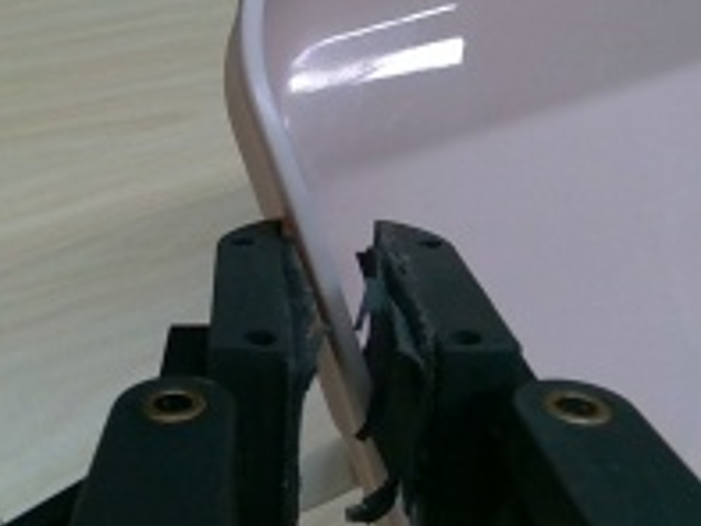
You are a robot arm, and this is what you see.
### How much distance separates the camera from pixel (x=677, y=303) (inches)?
It's 7.0 inches away.

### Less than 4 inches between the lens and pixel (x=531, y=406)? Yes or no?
yes

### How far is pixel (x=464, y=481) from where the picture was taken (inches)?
About 3.2 inches.

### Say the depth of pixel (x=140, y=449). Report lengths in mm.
Close to 64 millimetres.

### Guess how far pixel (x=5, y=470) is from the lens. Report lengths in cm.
Pixel (x=5, y=470) sits about 24.6 centimetres away.

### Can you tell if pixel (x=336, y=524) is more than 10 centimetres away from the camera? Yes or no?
yes

